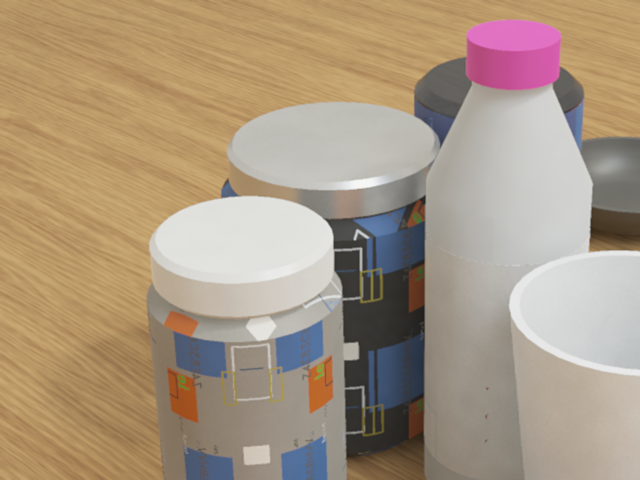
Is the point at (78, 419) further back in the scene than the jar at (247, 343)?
Yes.
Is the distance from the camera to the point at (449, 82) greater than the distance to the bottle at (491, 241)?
Yes.
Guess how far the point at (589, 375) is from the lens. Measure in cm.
40.9
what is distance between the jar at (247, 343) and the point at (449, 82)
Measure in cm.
18.5
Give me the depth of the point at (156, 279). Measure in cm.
42.9
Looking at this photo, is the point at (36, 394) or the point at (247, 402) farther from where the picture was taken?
point at (36, 394)
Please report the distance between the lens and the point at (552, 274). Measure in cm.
46.2
